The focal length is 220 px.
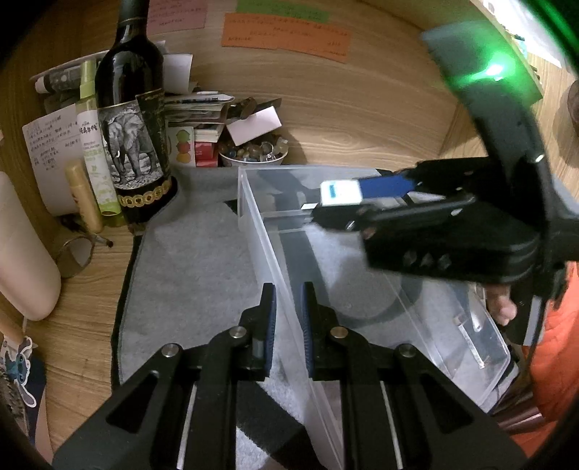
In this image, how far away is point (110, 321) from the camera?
0.146m

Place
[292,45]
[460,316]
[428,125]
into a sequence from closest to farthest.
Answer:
[460,316], [292,45], [428,125]

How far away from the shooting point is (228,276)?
7.93 inches

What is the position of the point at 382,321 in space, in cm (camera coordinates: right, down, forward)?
(9.0, 8.5, 19.0)

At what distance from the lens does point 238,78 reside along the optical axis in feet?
0.935

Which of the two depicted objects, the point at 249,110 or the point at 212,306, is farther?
the point at 249,110

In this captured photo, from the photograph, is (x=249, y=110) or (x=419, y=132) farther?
(x=419, y=132)

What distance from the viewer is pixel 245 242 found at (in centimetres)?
23.2

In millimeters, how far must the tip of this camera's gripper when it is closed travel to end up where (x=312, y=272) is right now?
93

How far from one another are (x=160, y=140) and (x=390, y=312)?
0.283m

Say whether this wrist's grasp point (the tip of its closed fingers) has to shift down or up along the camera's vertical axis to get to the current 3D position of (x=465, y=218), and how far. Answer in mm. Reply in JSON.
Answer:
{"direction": "up", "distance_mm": 41}

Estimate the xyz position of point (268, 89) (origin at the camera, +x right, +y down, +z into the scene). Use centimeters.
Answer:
(-3.4, -23.7, 31.0)

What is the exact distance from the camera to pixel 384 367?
0.206 feet

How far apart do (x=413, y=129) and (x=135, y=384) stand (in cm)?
56.3

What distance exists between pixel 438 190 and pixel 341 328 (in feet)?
0.409

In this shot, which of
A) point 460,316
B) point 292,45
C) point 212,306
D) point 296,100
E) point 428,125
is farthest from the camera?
point 428,125

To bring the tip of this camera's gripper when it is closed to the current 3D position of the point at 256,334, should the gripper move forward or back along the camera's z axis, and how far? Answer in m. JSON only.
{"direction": "back", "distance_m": 0.052}

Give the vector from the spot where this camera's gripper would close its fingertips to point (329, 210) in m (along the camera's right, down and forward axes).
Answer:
(0.028, -0.050, 0.020)

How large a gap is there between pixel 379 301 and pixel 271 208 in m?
0.150

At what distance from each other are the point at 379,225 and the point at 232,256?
158 millimetres

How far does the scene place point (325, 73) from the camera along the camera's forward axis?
11.94 inches

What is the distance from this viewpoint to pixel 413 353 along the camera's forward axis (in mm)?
61

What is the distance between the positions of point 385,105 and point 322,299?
388mm

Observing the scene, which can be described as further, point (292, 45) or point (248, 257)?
point (292, 45)

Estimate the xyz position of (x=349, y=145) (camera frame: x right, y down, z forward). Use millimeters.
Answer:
(121, -179, 413)

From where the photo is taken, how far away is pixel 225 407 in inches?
1.72

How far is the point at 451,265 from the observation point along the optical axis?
2.74 inches
